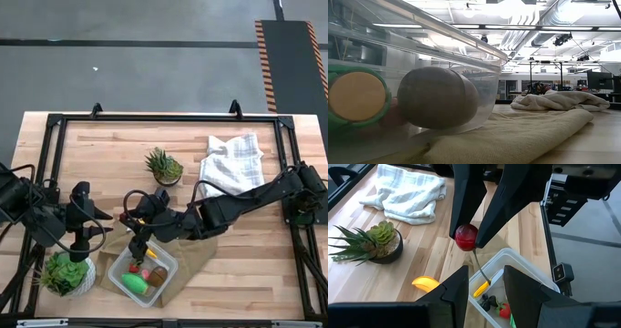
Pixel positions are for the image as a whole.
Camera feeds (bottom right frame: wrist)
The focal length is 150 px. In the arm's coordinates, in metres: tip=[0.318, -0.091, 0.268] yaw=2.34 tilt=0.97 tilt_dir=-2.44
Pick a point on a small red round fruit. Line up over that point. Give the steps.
Small red round fruit: pixel (466, 236)
Going straight down, the gripper lands at: (467, 326)
Error right in the picture ≈ -0.017 m
Error up in the picture ≈ 0.029 m
Picture right, in the arm's axes = (cos(yaw), sin(yaw)) = (cos(2.34), sin(2.34)) = (-0.696, 0.718)
Picture up, in the arm's axes = (-sin(yaw), cos(yaw)) = (-0.718, -0.696)
Move = error right × picture right + error up × picture up = -0.017 × (-0.696, 0.718) + 0.029 × (-0.718, -0.696) = (-0.009, -0.032) m
New position = tip + move = (0.318, -0.091) + (-0.009, -0.032) = (0.309, -0.123) m
Distance to move = √((-0.009)² + (-0.032)²) = 0.033 m
Lined up before moving (within 0.02 m)? 0.033 ≥ 0.02, so no
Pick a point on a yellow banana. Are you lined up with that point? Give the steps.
Yellow banana: pixel (425, 283)
Going straight down, the gripper lands at: (467, 326)
Error right in the picture ≈ -0.105 m
Error up in the picture ≈ 0.087 m
Picture right, in the arm's axes = (cos(yaw), sin(yaw)) = (cos(2.34), sin(2.34)) = (-0.696, 0.718)
Picture up, in the arm's axes = (-sin(yaw), cos(yaw)) = (-0.718, -0.696)
Move = error right × picture right + error up × picture up = -0.105 × (-0.696, 0.718) + 0.087 × (-0.718, -0.696) = (0.011, -0.136) m
New position = tip + move = (0.318, -0.091) + (0.011, -0.136) = (0.329, -0.227) m
Distance to move = √(0.011² + (-0.136)²) = 0.136 m
Lined up (within 0.02 m)? 0.136 ≥ 0.02, so no
